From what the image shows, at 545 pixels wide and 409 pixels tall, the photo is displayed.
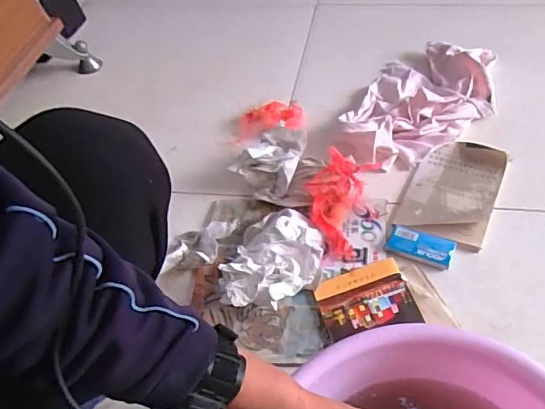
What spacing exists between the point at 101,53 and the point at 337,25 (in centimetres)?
58.3

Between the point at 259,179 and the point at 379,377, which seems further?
the point at 259,179

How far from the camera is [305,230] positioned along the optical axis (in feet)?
2.32

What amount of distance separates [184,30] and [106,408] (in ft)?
3.05

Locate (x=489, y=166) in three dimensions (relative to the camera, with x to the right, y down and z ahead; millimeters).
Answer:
(362, -63, 749)

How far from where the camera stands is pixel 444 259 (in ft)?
2.18

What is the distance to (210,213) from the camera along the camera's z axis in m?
0.82

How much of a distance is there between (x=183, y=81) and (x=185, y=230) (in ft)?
1.75

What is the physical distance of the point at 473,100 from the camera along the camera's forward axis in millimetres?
828

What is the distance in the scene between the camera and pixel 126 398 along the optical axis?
0.37 meters

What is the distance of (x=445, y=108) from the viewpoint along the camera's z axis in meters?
0.82

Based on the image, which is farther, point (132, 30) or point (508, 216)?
point (132, 30)

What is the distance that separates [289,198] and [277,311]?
19.5 cm

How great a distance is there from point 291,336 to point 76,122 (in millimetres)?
379

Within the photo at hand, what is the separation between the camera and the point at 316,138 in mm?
848

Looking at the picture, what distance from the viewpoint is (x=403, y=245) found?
0.69m

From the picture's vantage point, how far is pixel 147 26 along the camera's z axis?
4.222 feet

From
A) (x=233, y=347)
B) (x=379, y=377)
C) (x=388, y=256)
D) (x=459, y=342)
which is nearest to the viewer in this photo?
(x=233, y=347)

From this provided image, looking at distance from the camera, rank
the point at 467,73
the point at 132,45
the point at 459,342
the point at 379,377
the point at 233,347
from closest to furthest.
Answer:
the point at 233,347 < the point at 459,342 < the point at 379,377 < the point at 467,73 < the point at 132,45

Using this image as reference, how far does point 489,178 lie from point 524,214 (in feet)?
0.26

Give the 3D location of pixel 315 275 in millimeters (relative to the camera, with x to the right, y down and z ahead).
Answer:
(64, 103, 670)

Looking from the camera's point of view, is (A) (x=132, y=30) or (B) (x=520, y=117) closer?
(B) (x=520, y=117)

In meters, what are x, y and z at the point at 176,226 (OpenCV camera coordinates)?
(-0.153, 0.039, 0.818)
